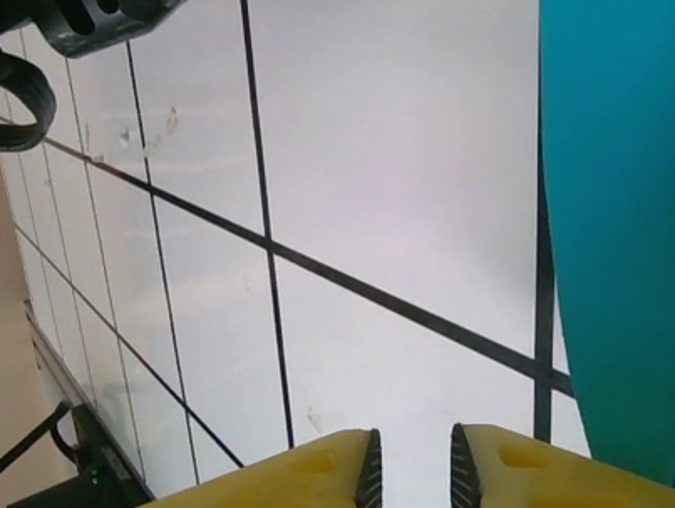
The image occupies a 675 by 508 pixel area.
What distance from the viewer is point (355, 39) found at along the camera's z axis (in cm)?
13.6

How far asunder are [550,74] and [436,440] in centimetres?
8.6

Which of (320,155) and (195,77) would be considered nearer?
(320,155)

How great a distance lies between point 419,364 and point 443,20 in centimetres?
7.3

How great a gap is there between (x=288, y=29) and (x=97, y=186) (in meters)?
0.22

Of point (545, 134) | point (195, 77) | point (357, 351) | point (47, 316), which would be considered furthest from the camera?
point (47, 316)

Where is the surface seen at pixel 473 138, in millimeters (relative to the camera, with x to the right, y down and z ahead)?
(24, -20, 114)

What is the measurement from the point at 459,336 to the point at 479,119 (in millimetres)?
44

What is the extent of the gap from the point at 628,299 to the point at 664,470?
0.03 m

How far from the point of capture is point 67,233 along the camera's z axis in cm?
43.7

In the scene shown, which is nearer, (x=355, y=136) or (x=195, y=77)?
(x=355, y=136)

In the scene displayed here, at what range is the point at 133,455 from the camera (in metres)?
0.43

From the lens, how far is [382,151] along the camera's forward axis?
5.41 inches

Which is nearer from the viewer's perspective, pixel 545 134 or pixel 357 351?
pixel 545 134

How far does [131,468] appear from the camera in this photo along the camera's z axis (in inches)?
17.49

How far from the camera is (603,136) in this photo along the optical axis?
0.297ft

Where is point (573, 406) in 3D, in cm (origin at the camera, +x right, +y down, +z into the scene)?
(4.0, 2.6, 11.0)

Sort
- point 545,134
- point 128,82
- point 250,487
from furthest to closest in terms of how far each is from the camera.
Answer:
point 128,82 → point 545,134 → point 250,487

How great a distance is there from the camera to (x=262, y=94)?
0.17 metres

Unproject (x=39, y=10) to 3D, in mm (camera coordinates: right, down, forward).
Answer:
(-38, -32, 88)

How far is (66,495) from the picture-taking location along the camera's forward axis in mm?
442

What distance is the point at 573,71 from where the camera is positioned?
0.09m
